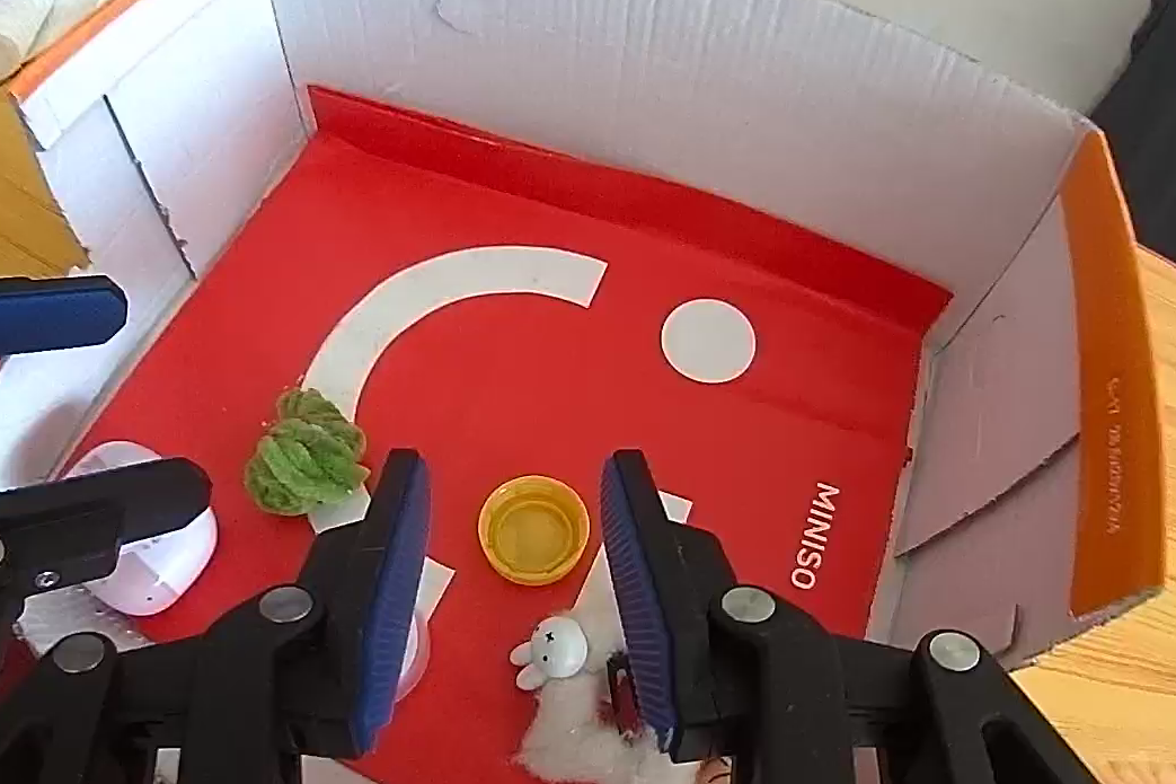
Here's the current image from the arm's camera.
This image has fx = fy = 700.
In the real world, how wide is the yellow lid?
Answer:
Around 0.031m across.
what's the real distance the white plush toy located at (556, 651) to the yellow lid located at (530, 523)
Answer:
About 0.042m, straight-line.
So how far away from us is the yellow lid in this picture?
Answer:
0.188m, roughly.
